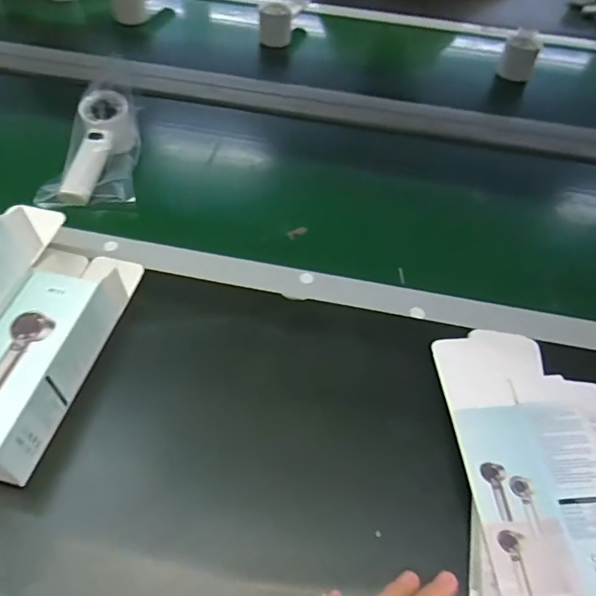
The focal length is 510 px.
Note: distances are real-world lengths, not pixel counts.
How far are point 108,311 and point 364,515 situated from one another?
287 millimetres

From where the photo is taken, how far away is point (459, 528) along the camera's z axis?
1.291 feet

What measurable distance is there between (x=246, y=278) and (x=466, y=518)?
0.996ft

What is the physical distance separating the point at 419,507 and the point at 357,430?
0.263ft

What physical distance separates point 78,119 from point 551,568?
26.12 inches

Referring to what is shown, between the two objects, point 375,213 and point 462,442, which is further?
point 375,213

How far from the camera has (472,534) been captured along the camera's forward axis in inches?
15.13

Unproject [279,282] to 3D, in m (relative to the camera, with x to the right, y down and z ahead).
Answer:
(-0.019, -0.016, 0.540)

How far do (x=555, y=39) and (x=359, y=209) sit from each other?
0.741m

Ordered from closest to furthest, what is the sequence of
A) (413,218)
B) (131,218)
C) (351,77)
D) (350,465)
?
(350,465) < (131,218) < (351,77) < (413,218)

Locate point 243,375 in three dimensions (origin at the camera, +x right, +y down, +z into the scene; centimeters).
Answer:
(-5.1, 7.2, 47.8)

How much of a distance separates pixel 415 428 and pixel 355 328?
106mm

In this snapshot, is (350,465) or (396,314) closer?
(350,465)

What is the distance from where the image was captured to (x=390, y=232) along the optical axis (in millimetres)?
1738

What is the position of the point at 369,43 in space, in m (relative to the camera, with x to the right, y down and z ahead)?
(0.191, -0.681, 1.363)

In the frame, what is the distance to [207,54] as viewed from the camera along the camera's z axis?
99.1 centimetres

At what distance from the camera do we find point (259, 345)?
1.575 ft

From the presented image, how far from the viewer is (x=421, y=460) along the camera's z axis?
1.392ft

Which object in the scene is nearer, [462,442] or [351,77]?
[462,442]

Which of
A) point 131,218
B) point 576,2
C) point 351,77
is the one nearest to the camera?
point 131,218

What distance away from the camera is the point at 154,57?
1019 mm

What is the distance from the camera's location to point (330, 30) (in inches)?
54.79

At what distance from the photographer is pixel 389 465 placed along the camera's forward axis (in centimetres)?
43.4
